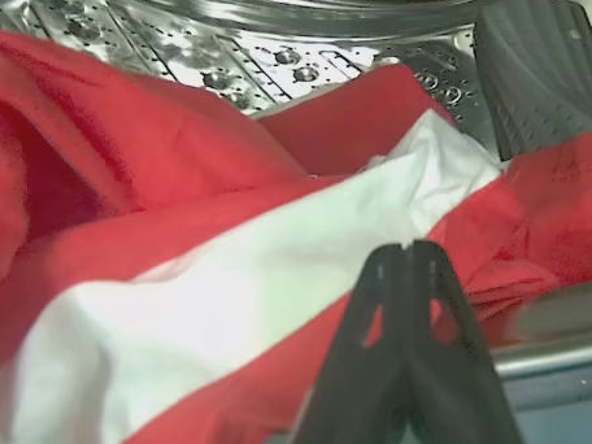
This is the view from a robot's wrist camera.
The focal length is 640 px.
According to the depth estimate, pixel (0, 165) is 4.5 inches from the camera.
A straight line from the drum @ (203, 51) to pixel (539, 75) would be 7.2 inches long.
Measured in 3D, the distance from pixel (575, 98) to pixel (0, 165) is 8.5 inches.
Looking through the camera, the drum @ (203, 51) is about 13.8 inches away.
